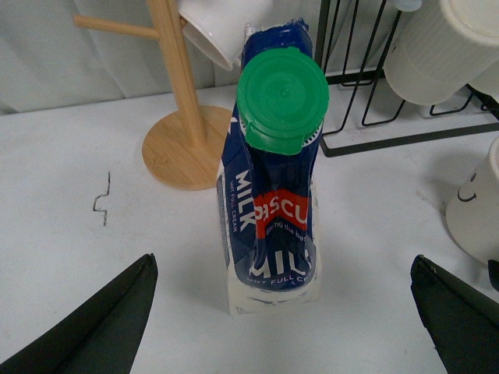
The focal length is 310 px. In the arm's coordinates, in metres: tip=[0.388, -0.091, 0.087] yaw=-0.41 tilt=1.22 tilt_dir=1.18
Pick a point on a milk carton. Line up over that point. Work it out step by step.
Milk carton: pixel (273, 202)
Going straight down, the gripper lands at: (266, 365)
Offset right in the picture ≈ 0.000 m
Offset up in the picture ≈ 0.022 m
Picture right, in the arm's axes = (cos(yaw), sin(yaw)) = (cos(-0.41), sin(-0.41)) = (0.917, -0.399)
Picture up, in the arm's axes = (-sin(yaw), cos(yaw)) = (0.399, 0.917)
Move = offset right × picture right + offset up × picture up = 0.000 × (0.917, -0.399) + 0.022 × (0.399, 0.917) = (0.009, 0.020) m
Goal = tip + move = (0.388, -0.091) + (0.009, 0.020) = (0.397, -0.071) m
Length of the move = √(0.009² + 0.020²) = 0.022 m
Lined up before moving (within 0.02 m)? 0.022 ≥ 0.02, so no
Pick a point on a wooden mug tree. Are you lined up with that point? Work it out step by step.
Wooden mug tree: pixel (175, 93)
Going straight down, the gripper lands at: (266, 365)
Offset right in the picture ≈ -0.078 m
Offset up in the picture ≈ 0.202 m
Picture right, in the arm's axes = (cos(yaw), sin(yaw)) = (cos(-0.41), sin(-0.41)) = (0.917, -0.399)
Picture up, in the arm's axes = (-sin(yaw), cos(yaw)) = (0.399, 0.917)
Move = offset right × picture right + offset up × picture up = -0.078 × (0.917, -0.399) + 0.202 × (0.399, 0.917) = (0.009, 0.216) m
Goal = tip + move = (0.388, -0.091) + (0.009, 0.216) = (0.397, 0.125) m
Length of the move = √(0.009² + 0.216²) = 0.216 m
Lined up (within 0.02 m)? 0.216 ≥ 0.02, so no
